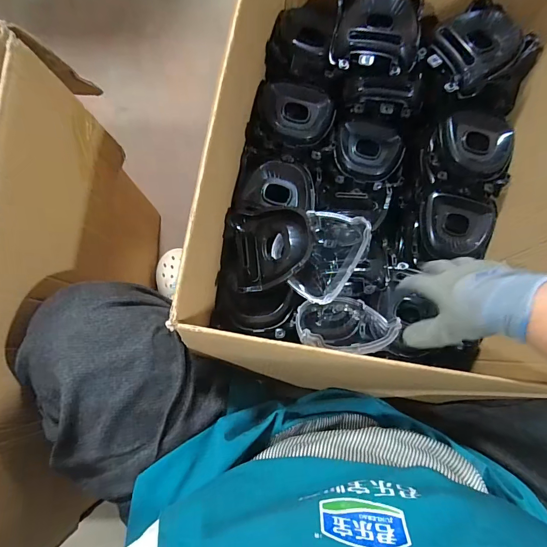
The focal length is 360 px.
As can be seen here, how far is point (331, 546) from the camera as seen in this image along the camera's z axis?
20.9 centimetres

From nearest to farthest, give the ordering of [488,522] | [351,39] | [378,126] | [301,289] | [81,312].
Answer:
[488,522] → [81,312] → [301,289] → [351,39] → [378,126]

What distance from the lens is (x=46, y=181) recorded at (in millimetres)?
463

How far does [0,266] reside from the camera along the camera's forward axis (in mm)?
395

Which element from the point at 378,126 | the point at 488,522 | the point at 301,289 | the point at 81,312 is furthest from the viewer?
the point at 378,126

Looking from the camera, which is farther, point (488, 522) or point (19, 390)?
point (19, 390)

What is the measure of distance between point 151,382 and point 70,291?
138 millimetres

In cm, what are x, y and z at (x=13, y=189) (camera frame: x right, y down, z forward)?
(-28.5, -8.9, 41.4)

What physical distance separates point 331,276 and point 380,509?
34.3cm

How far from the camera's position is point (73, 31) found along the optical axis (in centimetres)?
94.2

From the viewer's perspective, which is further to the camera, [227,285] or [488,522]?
[227,285]

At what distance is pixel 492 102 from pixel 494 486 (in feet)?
1.816

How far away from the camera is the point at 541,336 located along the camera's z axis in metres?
0.303

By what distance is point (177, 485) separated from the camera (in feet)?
1.167

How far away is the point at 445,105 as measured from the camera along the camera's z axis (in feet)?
1.942

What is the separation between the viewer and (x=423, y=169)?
0.632 meters

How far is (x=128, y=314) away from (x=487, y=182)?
569 millimetres

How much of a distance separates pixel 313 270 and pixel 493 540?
39.7 centimetres

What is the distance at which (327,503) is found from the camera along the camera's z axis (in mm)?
240

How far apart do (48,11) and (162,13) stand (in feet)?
0.852

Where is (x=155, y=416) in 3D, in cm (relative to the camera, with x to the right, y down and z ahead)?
(-12.4, 15.3, 37.0)

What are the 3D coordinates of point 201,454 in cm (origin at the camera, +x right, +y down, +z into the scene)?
(-7.7, 19.7, 37.1)

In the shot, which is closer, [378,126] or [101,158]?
[101,158]
